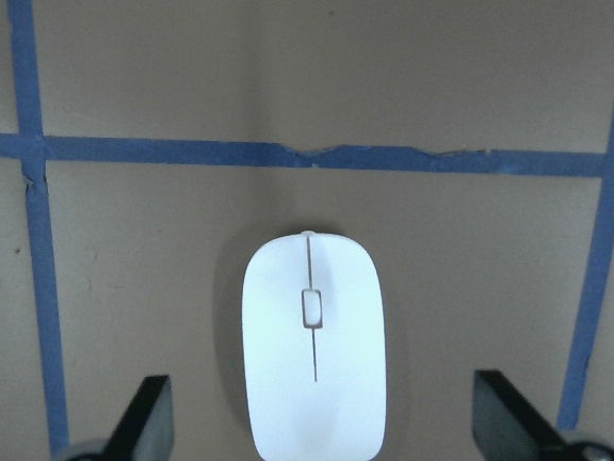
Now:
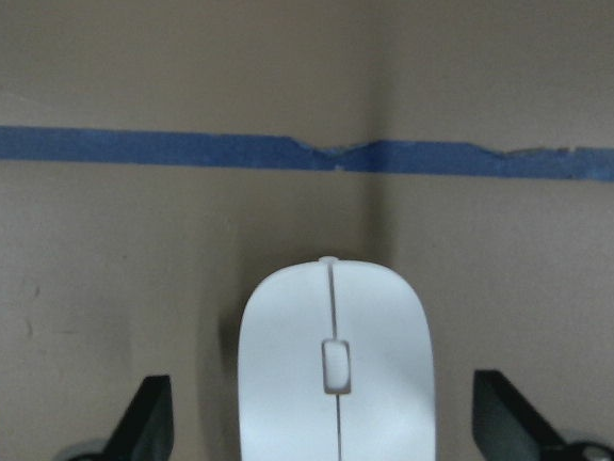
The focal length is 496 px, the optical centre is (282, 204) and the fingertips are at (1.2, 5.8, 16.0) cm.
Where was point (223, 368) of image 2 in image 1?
[231, 313]
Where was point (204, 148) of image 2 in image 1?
[216, 152]
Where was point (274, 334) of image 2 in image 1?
[267, 286]
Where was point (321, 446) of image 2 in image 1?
[301, 366]
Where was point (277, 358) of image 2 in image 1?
[269, 302]
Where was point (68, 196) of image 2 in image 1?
[118, 187]
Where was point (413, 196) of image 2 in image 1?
[370, 186]
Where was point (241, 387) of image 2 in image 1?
[244, 325]
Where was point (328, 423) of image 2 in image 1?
[306, 349]
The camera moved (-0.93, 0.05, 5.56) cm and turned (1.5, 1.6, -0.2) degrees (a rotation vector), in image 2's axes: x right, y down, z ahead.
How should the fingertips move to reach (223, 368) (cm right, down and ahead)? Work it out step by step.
Match in image 1: (231, 313)
Lens distortion: small
Corrected for the turn = (231, 313) rotated by (-1.5, -1.6, 0.2) degrees = (216, 327)
Disparity in y = 327 − 368 = -41 px
Pixels from centre = 327 − 204 = 123 px
Depth = (focal length × move down − pixels from centre × move ahead) / disparity = (496 × 0.05 − 123 × 5.56) / (-41) = (24.8 − 683.88) / (-41) = -659.08 / (-41) = 16.1 cm
Right of the camera = (x − centre x) × depth / focal length = (223 − 282) × 16.1 / 496 = -1.9 cm
Down from the camera = (y − centre y) × depth / focal length = (368 − 204) × 16.1 / 496 = 5.3 cm
Offset = (right, down, depth) − fingertips = (-1.9, 5.3, 16.1) − (1.2, 5.8, 16.0) = (-3.1, -0.5, 0.1) cm
Between the fingers? maybe
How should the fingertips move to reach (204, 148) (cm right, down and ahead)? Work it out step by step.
Match in image 1: (216, 152)
Lens distortion: small
Corrected for the turn = (216, 152) rotated by (-1.5, -1.6, 0.2) degrees = (202, 165)
Disparity in y = 165 − 148 = 17 px
Pixels from centre = 165 − 204 = -39 px
Depth = (focal length × move down − pixels from centre × move ahead) / disparity = (496 × 0.05 − (-39) × 5.56) / 17 = (24.8 − (-216.84)) / 17 = 241.64 / 17 = 14.2 cm
Right of the camera = (x − centre x) × depth / focal length = (204 − 282) × 14.2 / 496 = -2.2 cm
Down from the camera = (y − centre y) × depth / focal length = (148 − 204) × 14.2 / 496 = -1.6 cm
Offset = (right, down, depth) − fingertips = (-2.2, -1.6, 14.2) − (1.2, 5.8, 16.0) = (-3.4, -7.4, -1.8) cm
Between the fingers? no
